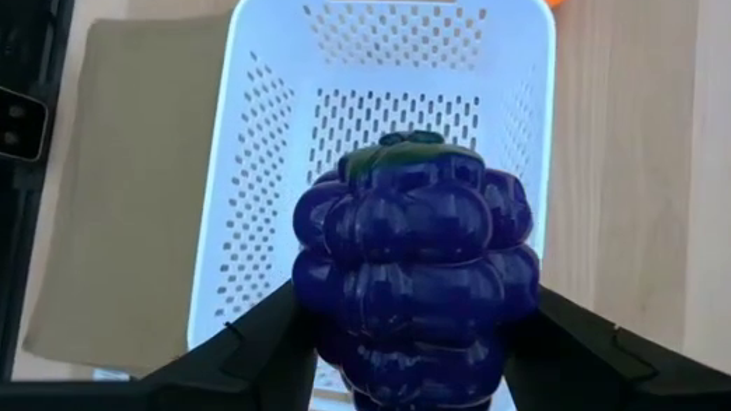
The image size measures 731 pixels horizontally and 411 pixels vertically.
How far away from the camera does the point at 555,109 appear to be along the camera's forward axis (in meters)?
0.27

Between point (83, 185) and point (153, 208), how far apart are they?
5.9 cm

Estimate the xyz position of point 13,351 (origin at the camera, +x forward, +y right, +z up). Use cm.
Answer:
(29.5, -23.7, -9.8)

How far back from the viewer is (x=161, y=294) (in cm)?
28.2

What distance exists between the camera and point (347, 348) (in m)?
0.09

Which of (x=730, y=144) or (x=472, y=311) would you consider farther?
(x=730, y=144)

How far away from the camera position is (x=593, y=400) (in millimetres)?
64

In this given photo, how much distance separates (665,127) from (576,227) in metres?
0.08

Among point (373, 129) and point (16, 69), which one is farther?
point (16, 69)

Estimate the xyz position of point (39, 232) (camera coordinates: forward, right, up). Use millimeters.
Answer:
(302, -223, -19)

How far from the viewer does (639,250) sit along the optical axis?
0.834ft

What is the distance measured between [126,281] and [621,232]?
30.4 centimetres

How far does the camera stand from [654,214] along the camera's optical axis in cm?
25.5

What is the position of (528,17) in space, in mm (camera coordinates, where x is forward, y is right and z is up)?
(197, 71, 82)

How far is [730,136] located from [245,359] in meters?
0.30

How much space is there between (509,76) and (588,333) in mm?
205

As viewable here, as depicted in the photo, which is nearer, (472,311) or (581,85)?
(472,311)

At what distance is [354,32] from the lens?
0.24 metres

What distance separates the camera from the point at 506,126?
9.97 inches

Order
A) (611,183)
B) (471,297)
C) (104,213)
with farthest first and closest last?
(104,213), (611,183), (471,297)

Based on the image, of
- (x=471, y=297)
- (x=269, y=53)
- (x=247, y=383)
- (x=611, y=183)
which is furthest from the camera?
(x=611, y=183)

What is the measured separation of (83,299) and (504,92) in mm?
291

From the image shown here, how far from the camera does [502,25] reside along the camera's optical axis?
0.21 metres
